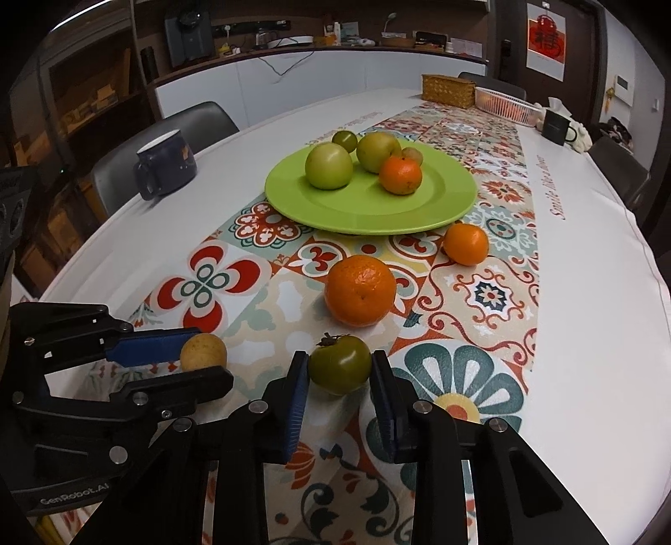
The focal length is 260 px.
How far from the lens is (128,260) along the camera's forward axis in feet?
0.736

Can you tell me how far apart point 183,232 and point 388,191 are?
0.222m

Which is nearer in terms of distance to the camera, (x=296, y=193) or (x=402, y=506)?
(x=402, y=506)

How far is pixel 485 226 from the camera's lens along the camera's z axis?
0.211 metres

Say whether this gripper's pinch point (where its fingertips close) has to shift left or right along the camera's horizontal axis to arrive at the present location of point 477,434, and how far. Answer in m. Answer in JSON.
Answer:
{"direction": "right", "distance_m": 0.045}

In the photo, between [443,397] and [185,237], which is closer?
[443,397]

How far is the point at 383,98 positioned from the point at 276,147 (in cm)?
52.4

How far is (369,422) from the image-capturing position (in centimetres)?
11.9

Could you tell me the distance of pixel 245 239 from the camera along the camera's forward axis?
219 mm

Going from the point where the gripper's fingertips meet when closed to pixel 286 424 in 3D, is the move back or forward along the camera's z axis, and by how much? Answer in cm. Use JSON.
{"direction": "back", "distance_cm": 5.5}

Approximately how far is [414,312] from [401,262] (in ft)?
0.146

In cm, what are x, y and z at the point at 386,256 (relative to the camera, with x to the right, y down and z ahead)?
(3.5, -2.4, 19.3)

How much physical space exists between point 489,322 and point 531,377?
4.8 cm

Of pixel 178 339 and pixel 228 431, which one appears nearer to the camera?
pixel 228 431

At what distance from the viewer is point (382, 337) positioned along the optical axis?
0.492ft

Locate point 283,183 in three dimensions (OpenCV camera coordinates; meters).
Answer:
(-0.058, -0.108, 0.247)

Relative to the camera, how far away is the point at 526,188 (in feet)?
0.863

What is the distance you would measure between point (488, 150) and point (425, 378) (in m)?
0.417

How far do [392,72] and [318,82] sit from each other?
26.12 inches

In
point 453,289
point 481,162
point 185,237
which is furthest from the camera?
point 481,162

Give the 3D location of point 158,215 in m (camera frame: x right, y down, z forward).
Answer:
(-0.246, -0.100, 0.279)

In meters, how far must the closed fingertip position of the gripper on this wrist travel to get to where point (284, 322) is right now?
0.051

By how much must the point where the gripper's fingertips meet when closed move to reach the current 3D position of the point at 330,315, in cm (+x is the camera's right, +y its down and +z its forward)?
(-0.7, -1.9, 3.3)

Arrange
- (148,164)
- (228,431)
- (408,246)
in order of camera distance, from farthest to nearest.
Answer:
(148,164), (408,246), (228,431)

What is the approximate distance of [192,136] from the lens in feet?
1.446

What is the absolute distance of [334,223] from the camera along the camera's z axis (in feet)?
0.625

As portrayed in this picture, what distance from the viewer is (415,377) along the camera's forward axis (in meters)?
0.133
